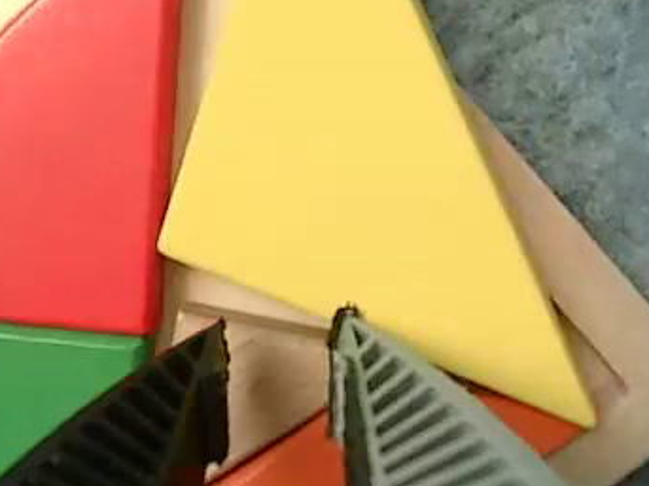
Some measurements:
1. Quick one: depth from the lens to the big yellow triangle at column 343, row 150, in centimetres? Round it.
12 centimetres
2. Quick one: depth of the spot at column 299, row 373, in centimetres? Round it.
13 centimetres
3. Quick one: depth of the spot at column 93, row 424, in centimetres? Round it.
10 centimetres
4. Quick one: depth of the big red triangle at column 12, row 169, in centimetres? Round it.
12 centimetres
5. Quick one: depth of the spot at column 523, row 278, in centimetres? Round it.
12 centimetres
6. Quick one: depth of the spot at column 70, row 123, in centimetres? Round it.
12 centimetres
